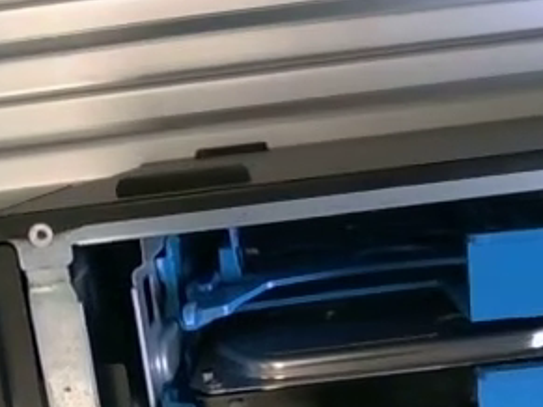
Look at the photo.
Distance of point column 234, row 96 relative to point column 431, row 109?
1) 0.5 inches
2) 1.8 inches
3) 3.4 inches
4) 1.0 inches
3
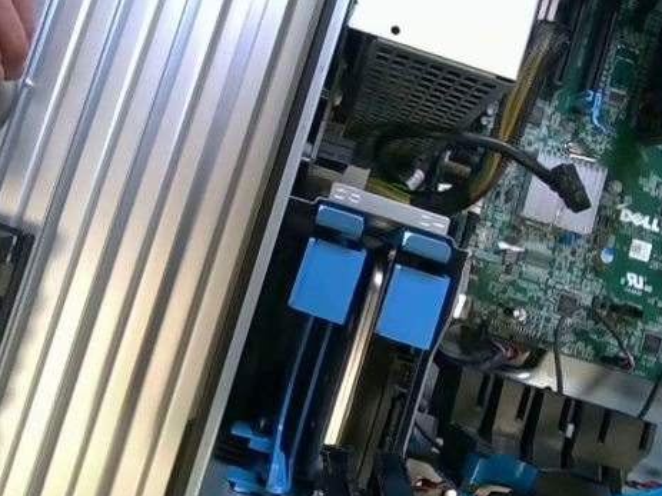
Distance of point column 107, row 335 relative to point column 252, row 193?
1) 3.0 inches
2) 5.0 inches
2
